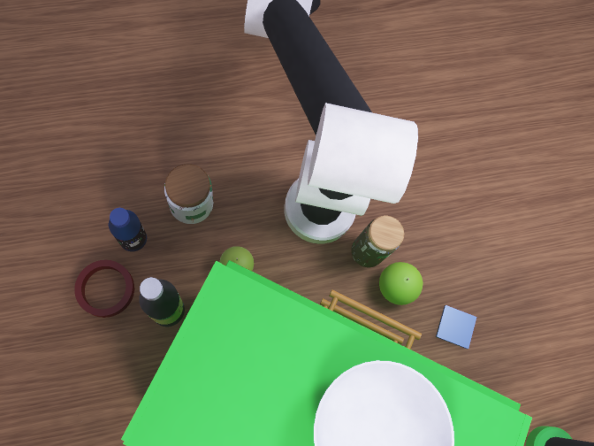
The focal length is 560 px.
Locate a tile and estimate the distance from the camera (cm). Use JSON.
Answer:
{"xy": [456, 326], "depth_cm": 104.7}

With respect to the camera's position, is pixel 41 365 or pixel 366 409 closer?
pixel 366 409

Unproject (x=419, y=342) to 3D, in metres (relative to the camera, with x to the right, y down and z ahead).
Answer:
(0.225, 0.218, 1.038)

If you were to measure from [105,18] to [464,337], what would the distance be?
37.52 inches

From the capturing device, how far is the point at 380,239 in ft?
3.069

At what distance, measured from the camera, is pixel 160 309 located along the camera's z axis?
84.1 centimetres

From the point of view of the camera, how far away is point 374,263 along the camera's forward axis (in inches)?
40.31

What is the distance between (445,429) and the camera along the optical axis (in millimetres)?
710

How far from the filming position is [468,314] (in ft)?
3.467

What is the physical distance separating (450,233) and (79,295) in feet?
2.293

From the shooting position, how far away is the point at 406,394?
0.736 m

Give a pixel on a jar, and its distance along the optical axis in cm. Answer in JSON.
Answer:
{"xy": [189, 194], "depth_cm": 95.3}

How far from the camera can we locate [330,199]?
88.5cm

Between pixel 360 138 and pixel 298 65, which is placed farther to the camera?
pixel 298 65

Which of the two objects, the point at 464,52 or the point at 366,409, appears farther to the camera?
the point at 464,52

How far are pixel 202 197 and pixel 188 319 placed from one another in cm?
27.4

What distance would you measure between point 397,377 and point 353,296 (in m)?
0.323

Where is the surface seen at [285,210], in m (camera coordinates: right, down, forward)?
(-0.023, -0.024, 1.059)

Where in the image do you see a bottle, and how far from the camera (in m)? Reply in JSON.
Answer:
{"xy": [161, 302], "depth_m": 0.825}

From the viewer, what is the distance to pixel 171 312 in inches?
34.34
